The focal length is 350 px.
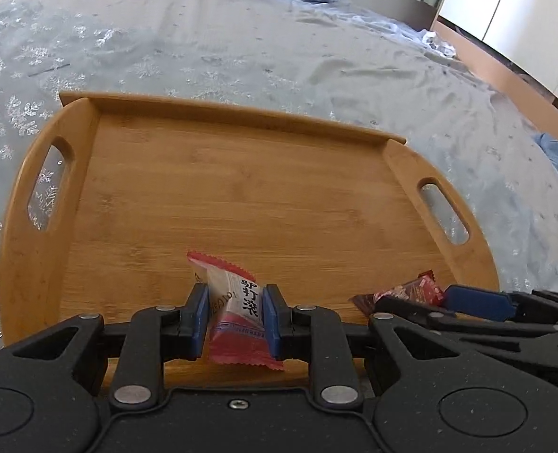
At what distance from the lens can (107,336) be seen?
87 millimetres

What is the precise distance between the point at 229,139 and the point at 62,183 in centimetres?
15.2

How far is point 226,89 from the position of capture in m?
0.388

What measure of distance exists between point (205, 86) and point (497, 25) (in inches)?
50.41

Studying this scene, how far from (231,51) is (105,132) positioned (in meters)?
0.296

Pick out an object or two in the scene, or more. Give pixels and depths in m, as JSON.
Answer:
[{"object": "small red-and-white packet", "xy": [235, 311], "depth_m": 0.135}]

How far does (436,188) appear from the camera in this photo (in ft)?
1.155

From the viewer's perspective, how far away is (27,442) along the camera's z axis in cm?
3.8

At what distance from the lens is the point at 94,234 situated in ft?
0.646

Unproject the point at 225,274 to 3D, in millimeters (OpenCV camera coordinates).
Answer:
(-22, 20, 146)

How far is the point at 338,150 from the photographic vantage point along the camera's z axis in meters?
0.354

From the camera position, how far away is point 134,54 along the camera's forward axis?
0.382 metres

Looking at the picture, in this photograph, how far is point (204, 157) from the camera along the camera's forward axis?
280 millimetres

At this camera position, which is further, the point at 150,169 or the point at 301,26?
the point at 301,26

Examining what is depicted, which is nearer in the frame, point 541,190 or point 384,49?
point 541,190

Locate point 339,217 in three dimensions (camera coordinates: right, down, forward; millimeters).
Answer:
(49, -7, 284)

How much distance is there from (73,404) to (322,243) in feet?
0.716

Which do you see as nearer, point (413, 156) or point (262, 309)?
point (262, 309)
